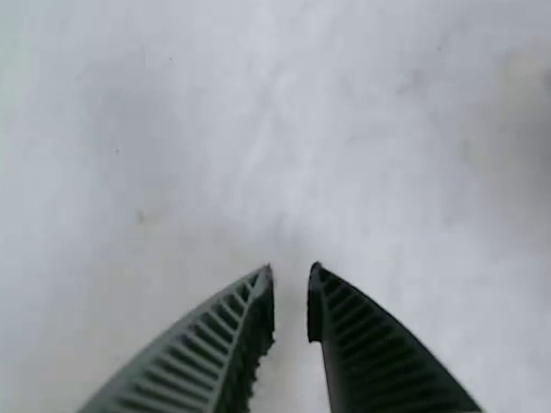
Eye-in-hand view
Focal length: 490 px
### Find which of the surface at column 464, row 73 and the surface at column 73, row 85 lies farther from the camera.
The surface at column 73, row 85 is further away.

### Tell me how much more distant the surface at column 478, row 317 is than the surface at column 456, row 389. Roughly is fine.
0.05 metres, approximately.

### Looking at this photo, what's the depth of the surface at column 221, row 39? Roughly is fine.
0.18 metres from the camera.

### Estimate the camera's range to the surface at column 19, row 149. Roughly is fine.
Somewhere near 0.20 metres.

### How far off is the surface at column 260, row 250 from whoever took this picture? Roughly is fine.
I'd estimate 0.16 metres.

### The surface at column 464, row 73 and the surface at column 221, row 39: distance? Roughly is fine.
Estimated: 0.09 metres.

